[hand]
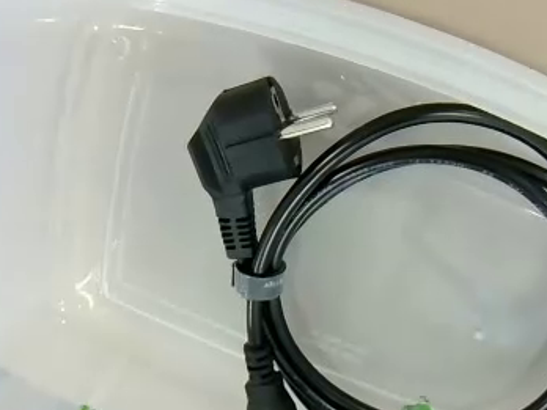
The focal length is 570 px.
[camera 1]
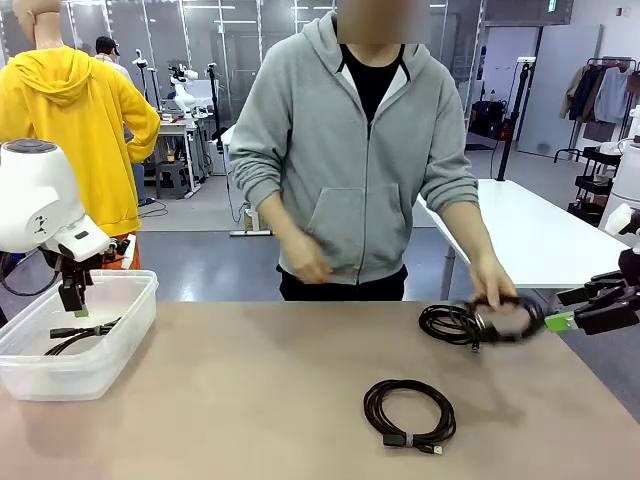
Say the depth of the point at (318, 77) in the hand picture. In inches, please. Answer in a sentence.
From the lens, the point at (318, 77) in the hand picture is about 8.7 inches away.
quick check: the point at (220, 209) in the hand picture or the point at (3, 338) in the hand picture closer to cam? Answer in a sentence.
In the depth comparison of the point at (220, 209) in the hand picture and the point at (3, 338) in the hand picture, the closer one is the point at (220, 209) in the hand picture.
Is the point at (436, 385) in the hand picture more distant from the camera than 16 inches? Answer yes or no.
no
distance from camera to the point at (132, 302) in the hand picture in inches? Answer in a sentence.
The point at (132, 302) in the hand picture sits 11.0 inches from the camera.
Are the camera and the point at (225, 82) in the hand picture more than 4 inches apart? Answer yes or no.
yes
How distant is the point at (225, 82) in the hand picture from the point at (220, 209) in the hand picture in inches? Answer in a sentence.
The distance from the point at (220, 209) in the hand picture to the point at (225, 82) in the hand picture is 2.2 inches.
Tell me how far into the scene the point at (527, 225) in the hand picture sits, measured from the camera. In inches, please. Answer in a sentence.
The distance from the camera to the point at (527, 225) in the hand picture is 8.6 inches.
